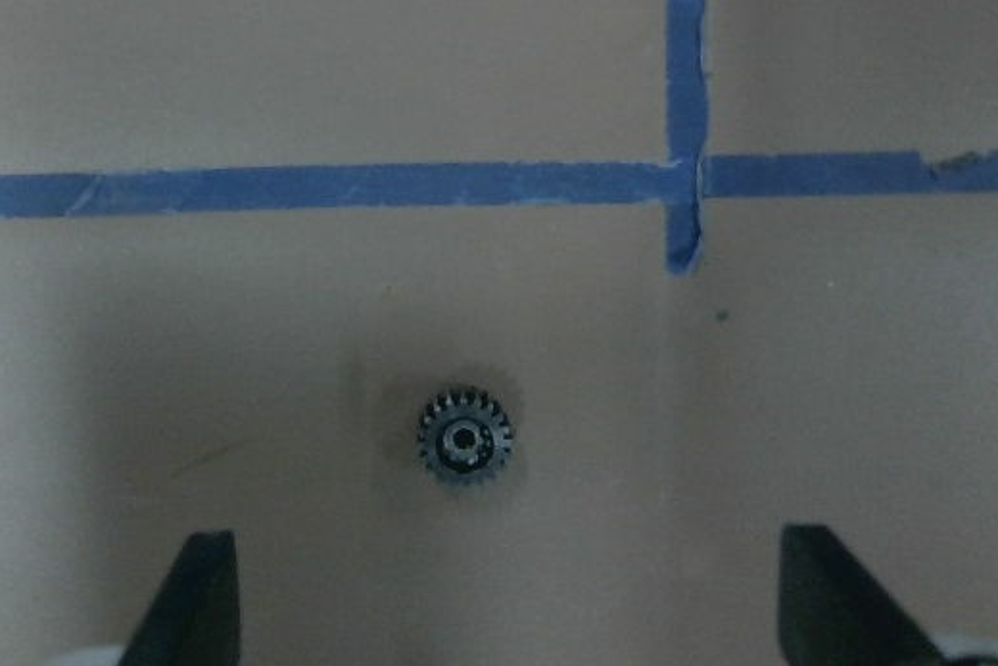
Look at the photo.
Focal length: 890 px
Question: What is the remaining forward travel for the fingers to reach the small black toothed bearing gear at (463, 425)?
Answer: 4.8cm.

